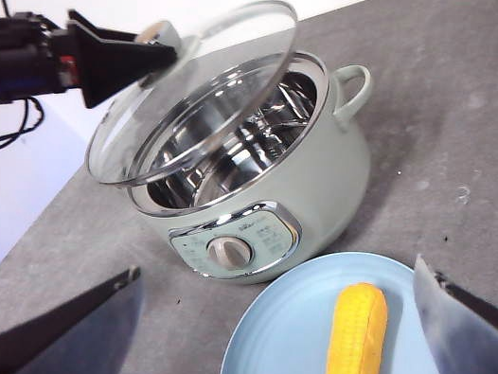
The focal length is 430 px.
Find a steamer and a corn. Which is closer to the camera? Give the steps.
Steamer: pixel (320, 159), depth ≈ 37.2 cm
Corn: pixel (357, 348), depth ≈ 31.3 cm
Depths: 31.3 < 37.2
Closer: corn
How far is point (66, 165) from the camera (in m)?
1.446
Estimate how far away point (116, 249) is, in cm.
62.5
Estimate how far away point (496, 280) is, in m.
0.338
